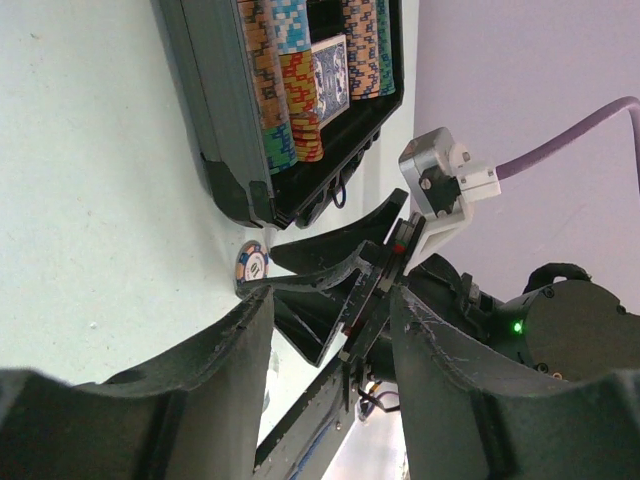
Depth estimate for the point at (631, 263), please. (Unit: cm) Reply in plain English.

The point at (631, 263) appears at a camera distance of 72.1 cm.

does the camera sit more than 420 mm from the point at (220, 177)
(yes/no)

No.

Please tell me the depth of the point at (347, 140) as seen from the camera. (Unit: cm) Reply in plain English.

The camera sees the point at (347, 140) at a depth of 37.0 cm.

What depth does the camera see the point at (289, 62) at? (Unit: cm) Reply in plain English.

The depth of the point at (289, 62) is 27.6 cm.

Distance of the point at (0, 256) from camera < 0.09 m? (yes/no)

No.

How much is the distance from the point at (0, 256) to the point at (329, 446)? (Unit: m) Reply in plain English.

In the real scene, the point at (0, 256) and the point at (329, 446) are separated by 0.452 m, point to point.

